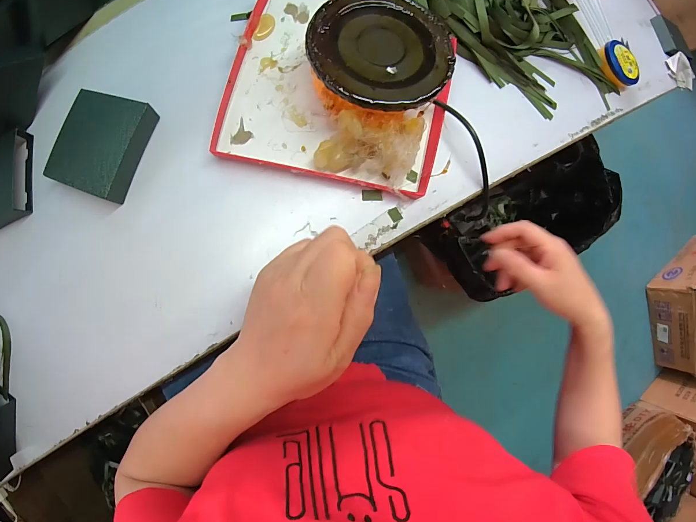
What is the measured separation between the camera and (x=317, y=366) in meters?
0.19

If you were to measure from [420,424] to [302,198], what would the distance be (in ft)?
0.70

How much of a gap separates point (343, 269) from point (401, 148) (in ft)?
0.45

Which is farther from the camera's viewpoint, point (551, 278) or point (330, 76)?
point (551, 278)

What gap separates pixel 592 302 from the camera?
292 mm

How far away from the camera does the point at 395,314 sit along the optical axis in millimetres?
469

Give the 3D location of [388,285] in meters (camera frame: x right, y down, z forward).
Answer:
(0.056, 0.034, 0.487)

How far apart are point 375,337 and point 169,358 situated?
0.835ft

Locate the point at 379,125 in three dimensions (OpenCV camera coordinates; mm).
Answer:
(25, -109, 271)

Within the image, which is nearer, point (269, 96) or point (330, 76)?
point (330, 76)

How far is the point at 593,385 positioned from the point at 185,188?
44.6cm

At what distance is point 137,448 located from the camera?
0.801 feet

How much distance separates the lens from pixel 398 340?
0.46 m

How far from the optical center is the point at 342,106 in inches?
10.32

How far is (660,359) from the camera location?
1201 mm

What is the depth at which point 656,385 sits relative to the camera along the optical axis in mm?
1172

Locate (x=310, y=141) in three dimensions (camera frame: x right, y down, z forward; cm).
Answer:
(-3.4, -10.8, 30.7)

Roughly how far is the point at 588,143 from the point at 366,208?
739mm

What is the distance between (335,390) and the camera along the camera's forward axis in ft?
1.11

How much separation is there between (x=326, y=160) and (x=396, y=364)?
0.27 metres
